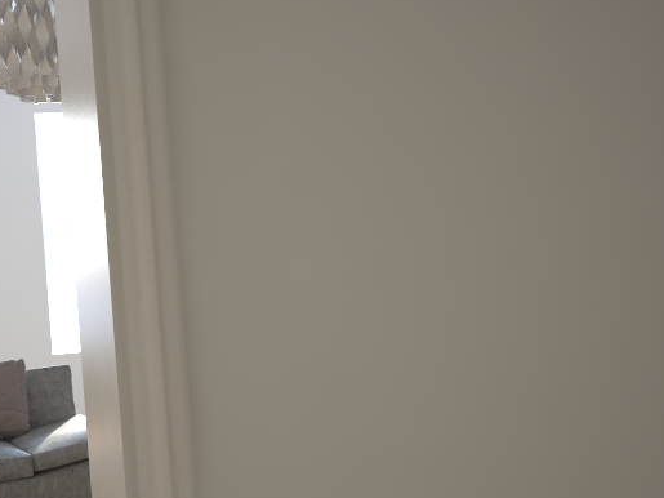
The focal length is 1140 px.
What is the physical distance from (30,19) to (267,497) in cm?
274

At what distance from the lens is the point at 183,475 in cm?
101

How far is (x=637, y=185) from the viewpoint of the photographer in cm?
126

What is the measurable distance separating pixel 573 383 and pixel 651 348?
110mm

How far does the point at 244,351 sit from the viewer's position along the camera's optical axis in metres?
1.06

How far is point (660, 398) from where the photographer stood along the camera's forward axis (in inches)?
49.5

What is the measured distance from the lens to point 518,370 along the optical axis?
1.18 m

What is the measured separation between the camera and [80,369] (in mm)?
8086

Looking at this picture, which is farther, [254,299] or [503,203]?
[503,203]

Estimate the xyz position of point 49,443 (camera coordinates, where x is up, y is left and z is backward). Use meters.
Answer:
(-0.86, 1.26, -5.02)

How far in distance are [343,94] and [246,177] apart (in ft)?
0.43

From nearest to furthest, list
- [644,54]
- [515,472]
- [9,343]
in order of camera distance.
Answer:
[515,472], [644,54], [9,343]

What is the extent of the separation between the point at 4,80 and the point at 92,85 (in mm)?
2667

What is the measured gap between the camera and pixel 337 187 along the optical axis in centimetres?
111

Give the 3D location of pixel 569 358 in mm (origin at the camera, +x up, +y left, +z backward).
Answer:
(-115, -250, -1210)

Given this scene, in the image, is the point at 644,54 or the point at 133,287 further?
the point at 644,54

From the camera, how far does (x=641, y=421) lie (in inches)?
49.1

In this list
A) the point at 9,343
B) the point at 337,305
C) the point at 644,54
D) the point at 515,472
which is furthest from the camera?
the point at 9,343

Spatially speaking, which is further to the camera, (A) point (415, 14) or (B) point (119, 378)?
(A) point (415, 14)

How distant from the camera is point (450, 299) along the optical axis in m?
1.15

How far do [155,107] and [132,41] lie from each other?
0.06 meters

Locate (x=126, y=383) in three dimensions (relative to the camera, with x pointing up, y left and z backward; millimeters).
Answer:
(-121, 184, -1013)

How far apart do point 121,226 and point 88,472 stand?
13.7ft
